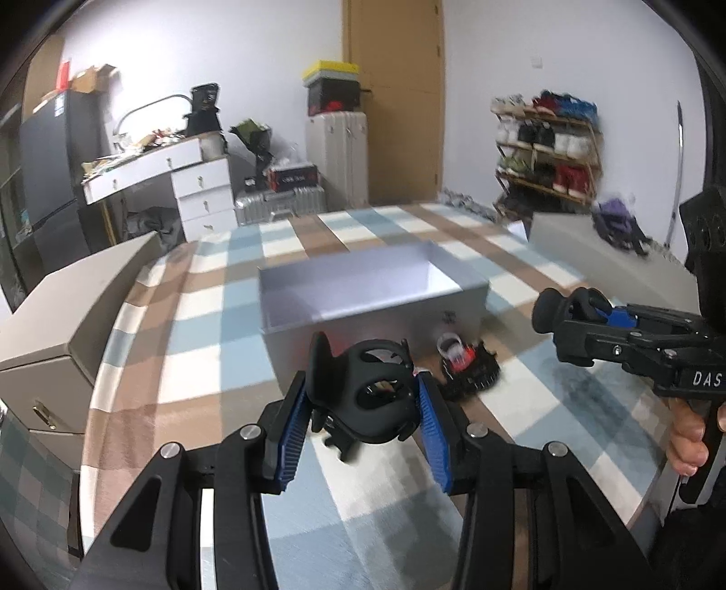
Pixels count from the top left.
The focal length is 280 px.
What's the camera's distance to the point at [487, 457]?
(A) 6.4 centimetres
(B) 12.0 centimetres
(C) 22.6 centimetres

(A) 6.4 centimetres

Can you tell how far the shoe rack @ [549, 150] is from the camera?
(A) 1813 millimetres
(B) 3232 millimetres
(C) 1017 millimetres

(C) 1017 millimetres

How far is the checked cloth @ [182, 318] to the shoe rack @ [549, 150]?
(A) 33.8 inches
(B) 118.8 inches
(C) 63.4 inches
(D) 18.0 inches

(C) 63.4 inches

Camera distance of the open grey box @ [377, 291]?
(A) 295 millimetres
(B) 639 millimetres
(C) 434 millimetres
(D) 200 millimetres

(A) 295 millimetres

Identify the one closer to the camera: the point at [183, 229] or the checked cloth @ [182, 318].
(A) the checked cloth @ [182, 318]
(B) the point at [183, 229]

(A) the checked cloth @ [182, 318]

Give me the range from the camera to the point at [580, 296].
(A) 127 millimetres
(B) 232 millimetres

(A) 127 millimetres

